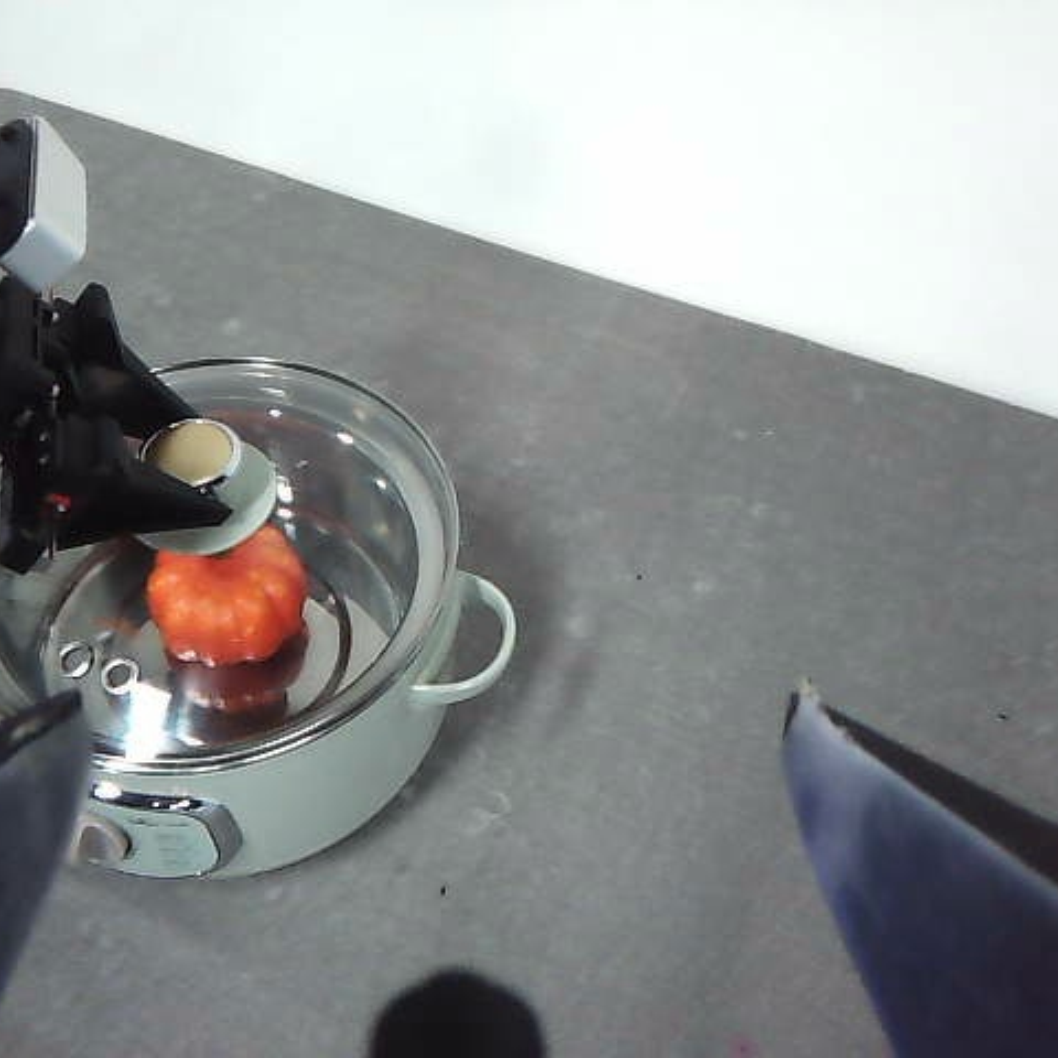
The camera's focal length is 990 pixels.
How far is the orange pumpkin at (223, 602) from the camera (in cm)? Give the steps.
Actual span: about 7.8 cm
Edge pixels: (156, 619), (306, 582)
Apparent span = sqrt((306 - 156)^2 + (619 - 582)^2) = 154 px
Distance = focal length * actual span / apparent span = 990 * 7.8 / 154 = 50.1 cm
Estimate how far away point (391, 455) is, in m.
0.519
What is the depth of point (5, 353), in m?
0.377
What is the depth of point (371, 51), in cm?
79.6
